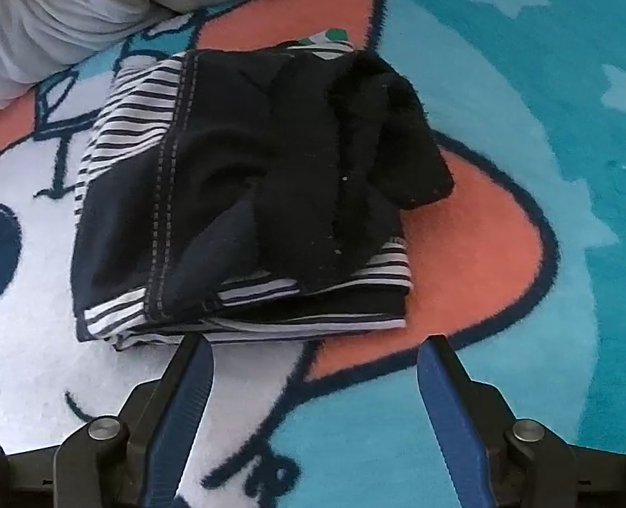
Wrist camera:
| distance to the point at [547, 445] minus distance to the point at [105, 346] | -0.140 metres |
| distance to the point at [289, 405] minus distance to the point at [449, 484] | 0.026 metres |
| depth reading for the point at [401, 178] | 0.174 metres |
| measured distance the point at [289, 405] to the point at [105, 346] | 0.103 metres |
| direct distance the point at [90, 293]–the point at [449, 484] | 0.164 metres |
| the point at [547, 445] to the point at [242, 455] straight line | 0.138 metres |
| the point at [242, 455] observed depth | 0.174 metres |
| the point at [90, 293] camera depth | 0.166 metres |
